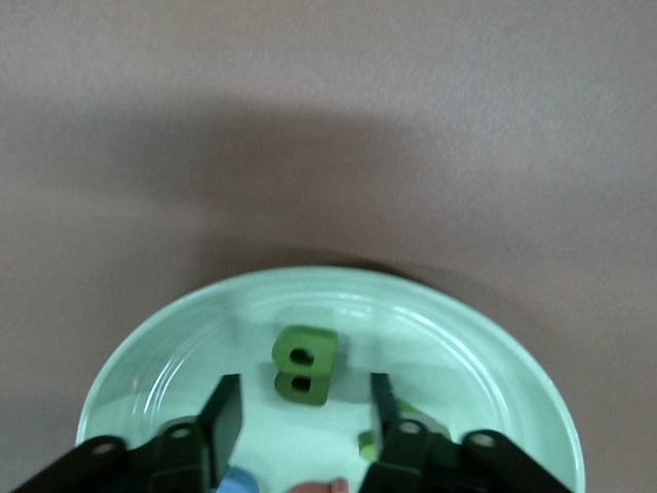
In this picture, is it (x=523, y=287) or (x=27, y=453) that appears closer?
(x=523, y=287)

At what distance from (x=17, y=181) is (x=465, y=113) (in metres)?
0.171

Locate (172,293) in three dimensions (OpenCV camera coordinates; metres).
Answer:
(-0.065, 0.018, 0.162)

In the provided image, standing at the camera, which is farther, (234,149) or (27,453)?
(27,453)

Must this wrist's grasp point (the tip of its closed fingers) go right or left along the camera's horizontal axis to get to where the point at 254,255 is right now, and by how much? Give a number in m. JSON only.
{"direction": "left", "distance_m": 0.019}

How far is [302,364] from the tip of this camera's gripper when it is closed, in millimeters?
18

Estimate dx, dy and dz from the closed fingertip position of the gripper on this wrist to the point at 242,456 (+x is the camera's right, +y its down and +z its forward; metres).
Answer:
(-0.029, 0.034, 0.014)

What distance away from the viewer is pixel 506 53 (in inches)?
5.21

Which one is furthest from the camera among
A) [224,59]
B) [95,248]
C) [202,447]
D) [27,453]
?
[27,453]

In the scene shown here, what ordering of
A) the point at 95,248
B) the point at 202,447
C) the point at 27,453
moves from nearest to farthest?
the point at 202,447 → the point at 95,248 → the point at 27,453

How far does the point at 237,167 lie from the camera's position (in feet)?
0.486

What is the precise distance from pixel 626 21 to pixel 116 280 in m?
0.206

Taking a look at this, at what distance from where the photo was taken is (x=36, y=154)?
151mm

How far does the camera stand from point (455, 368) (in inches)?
6.24

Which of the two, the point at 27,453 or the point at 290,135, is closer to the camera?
the point at 290,135

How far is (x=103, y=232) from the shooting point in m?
0.157

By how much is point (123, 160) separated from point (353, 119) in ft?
0.289

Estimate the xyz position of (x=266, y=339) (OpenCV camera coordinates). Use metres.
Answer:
(-0.026, 0.037, 0.161)

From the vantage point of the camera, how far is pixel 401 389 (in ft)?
0.537

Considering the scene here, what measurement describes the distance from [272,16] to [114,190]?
0.286ft

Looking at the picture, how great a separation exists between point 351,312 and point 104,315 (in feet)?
0.344

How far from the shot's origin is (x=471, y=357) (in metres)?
0.155

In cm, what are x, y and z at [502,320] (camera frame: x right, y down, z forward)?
(6.8, 2.9, 15.8)

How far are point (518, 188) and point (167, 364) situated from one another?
0.152 m

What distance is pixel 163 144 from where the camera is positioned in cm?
14.7

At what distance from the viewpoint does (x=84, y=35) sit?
13.9 cm

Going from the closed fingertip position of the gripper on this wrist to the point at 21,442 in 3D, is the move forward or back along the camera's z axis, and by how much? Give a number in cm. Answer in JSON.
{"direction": "forward", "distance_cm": 2.4}
